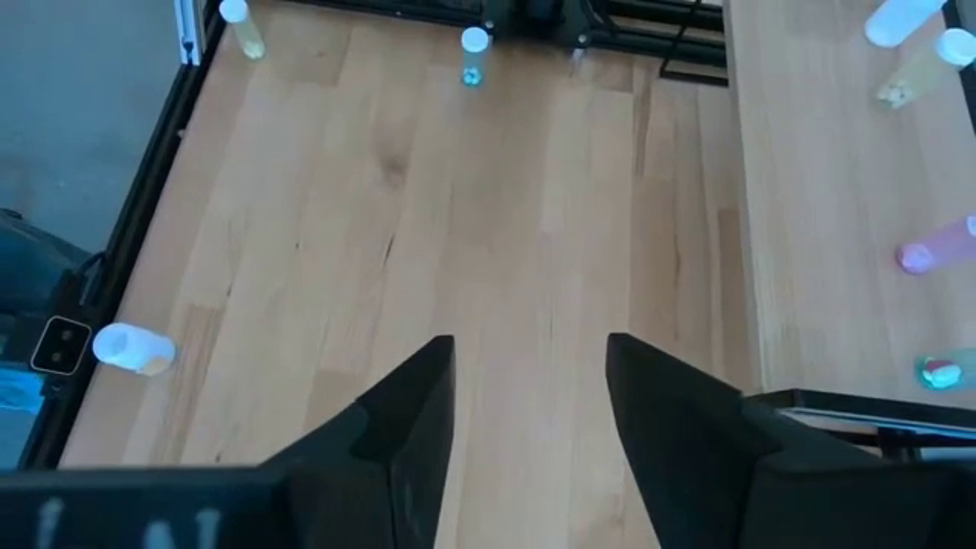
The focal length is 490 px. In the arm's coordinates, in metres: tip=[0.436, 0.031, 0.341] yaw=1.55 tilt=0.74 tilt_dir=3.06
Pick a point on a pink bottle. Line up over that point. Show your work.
Pink bottle: at (947, 246)
Where the gripper would land: (476, 438)
Gap right in the picture: about 0.302 m
Gap up in the picture: about 0.111 m
Picture right, in the arm's axes = (cos(yaw), sin(yaw)) = (cos(1.55), sin(1.55)) = (0.021, 1.000)
Picture up, in the arm's axes = (-sin(yaw), cos(yaw)) = (-1.000, 0.021)
Move = gap right * picture right + gap up * picture up = 0.302 * (0.021, 1.000) + 0.111 * (-1.000, 0.021) = (-0.105, 0.304) m
Target = tip + move = (0.436, 0.031) + (-0.105, 0.304) = (0.331, 0.335) m
Length of the move = sqrt((-0.105)^2 + 0.304^2) = 0.322 m
Lined up before the move (within 0.02 m)? 0.322 >= 0.02, so no
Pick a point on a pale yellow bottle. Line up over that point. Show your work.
Pale yellow bottle: at (947, 54)
Where the gripper would land: (476, 438)
Gap right in the picture: about 0.323 m
Gap up in the picture: about 0.248 m
Picture right, in the arm's axes = (cos(yaw), sin(yaw)) = (cos(1.55), sin(1.55)) = (0.021, 1.000)
Picture up, in the arm's axes = (-sin(yaw), cos(yaw)) = (-1.000, 0.021)
Move = gap right * picture right + gap up * picture up = 0.323 * (0.021, 1.000) + 0.248 * (-1.000, 0.021) = (-0.241, 0.328) m
Target = tip + move = (0.436, 0.031) + (-0.241, 0.328) = (0.195, 0.359) m
Length of the move = sqrt((-0.241)^2 + 0.328^2) = 0.407 m
Lined up before the move (within 0.02 m)? 0.407 >= 0.02, so no
